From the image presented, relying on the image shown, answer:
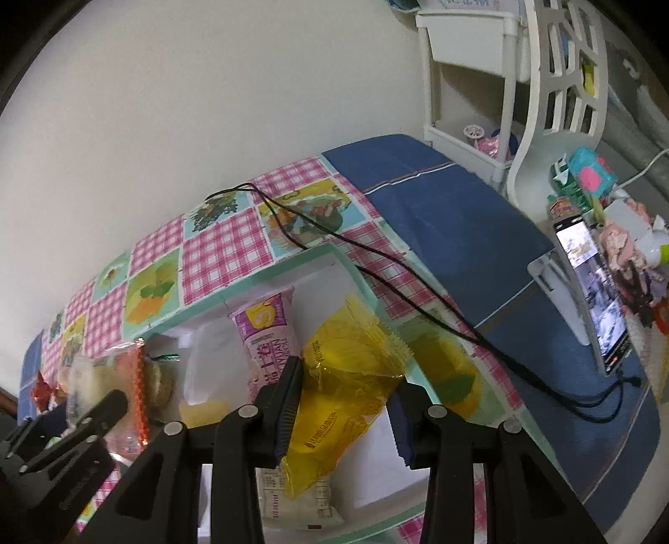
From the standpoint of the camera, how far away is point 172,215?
0.372m

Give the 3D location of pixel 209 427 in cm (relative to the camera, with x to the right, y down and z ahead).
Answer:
(-4.5, 4.5, 7.2)

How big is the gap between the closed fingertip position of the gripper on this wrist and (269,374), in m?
0.063

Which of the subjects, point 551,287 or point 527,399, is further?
point 551,287

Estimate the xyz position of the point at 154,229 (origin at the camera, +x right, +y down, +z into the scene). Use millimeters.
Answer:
(-336, -120, 369)

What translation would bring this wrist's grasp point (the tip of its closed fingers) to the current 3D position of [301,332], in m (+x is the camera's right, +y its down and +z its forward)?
(-0.034, -0.004, 0.091)

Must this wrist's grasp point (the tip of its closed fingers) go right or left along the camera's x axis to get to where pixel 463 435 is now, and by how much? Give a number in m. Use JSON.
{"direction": "right", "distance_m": 0.036}

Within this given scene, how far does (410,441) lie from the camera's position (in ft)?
0.224

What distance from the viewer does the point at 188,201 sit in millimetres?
372

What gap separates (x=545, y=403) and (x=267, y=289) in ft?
0.910

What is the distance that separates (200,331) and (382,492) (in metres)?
0.223

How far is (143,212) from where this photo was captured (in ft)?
1.115

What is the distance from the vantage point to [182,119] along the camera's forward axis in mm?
276

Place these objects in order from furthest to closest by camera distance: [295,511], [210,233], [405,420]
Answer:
[210,233] → [295,511] → [405,420]

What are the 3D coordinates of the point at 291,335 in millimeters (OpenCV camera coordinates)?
(-35, 30, 186)

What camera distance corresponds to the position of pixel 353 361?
4.04 inches

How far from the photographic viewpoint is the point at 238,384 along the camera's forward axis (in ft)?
0.662

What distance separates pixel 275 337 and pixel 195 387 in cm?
10.8

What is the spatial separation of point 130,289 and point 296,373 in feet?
1.178

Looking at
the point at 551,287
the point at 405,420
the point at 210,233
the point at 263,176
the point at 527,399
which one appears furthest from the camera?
the point at 263,176

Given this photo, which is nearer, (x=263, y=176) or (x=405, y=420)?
(x=405, y=420)

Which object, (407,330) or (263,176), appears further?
(263,176)

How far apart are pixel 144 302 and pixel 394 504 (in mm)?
362

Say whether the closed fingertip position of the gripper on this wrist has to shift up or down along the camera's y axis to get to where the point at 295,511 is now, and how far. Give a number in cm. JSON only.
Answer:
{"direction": "down", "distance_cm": 10.7}

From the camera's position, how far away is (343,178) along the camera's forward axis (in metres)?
0.345

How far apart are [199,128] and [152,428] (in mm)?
415

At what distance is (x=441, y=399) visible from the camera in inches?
6.80
